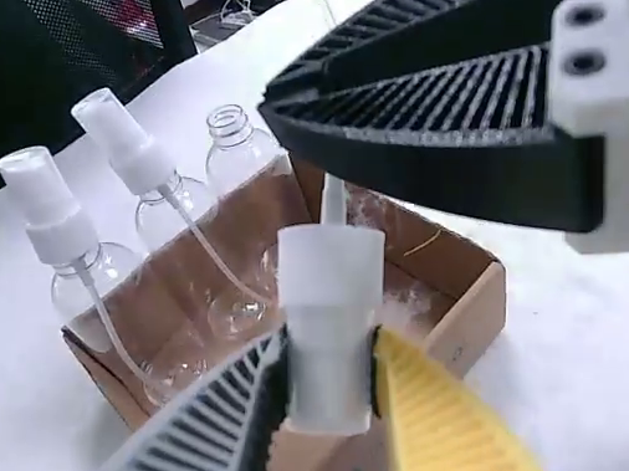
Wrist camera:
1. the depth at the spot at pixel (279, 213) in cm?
Approx. 32.7 cm
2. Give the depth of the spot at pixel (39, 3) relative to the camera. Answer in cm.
Approx. 54.7 cm
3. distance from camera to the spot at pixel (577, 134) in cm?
Approx. 7.7 cm
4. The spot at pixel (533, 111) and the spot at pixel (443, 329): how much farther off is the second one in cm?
Approx. 15.2 cm
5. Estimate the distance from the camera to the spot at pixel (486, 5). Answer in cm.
Approx. 10.8 cm
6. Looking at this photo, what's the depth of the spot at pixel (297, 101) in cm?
Approx. 11.6 cm
